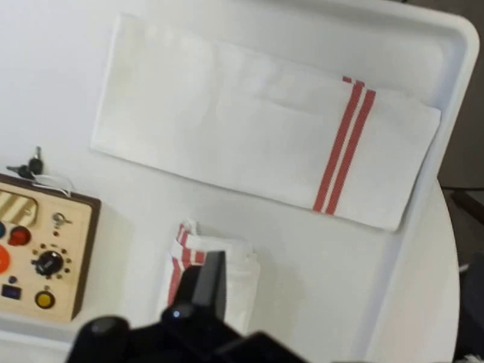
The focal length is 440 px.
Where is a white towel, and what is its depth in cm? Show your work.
Pixel: (224, 115)
Edge pixels: (106, 82), (418, 170)
Size in the image = sqrt((418 - 106)^2 + (170 - 82)^2) = 324 px
Real size ≈ 34.8 cm
Depth = focal length * real size / size in the image = 440 * 34.8 / 324 = 47.3 cm
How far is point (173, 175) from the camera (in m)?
0.489
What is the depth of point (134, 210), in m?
0.501
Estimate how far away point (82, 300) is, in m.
0.533
